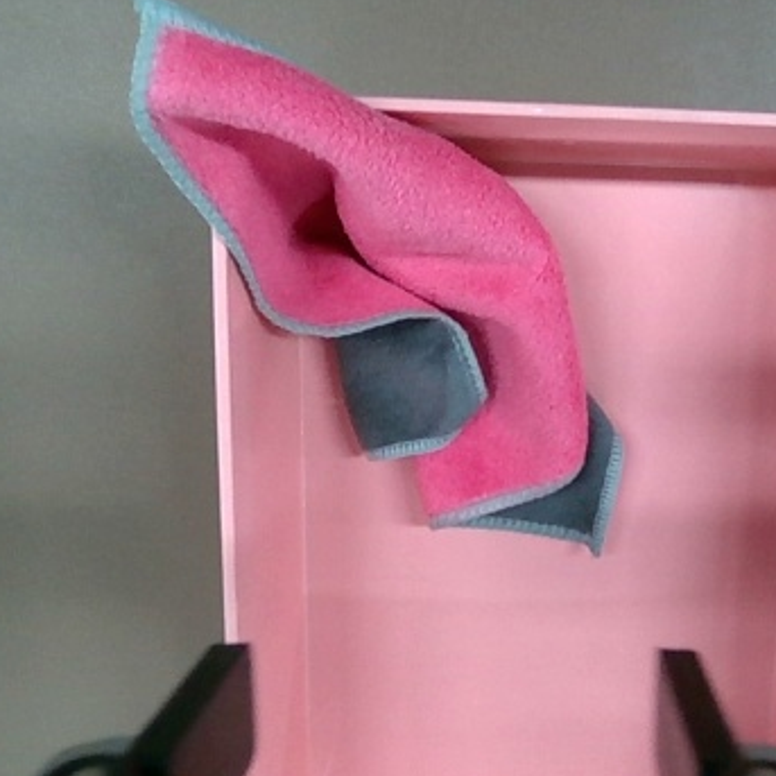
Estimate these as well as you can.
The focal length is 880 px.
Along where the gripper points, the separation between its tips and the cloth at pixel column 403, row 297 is 169 millimetres.
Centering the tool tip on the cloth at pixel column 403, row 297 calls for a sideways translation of 30 millimetres to the left.
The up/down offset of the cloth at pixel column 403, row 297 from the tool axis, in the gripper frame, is 66 millimetres up.
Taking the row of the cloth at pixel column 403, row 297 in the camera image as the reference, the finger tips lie below it.
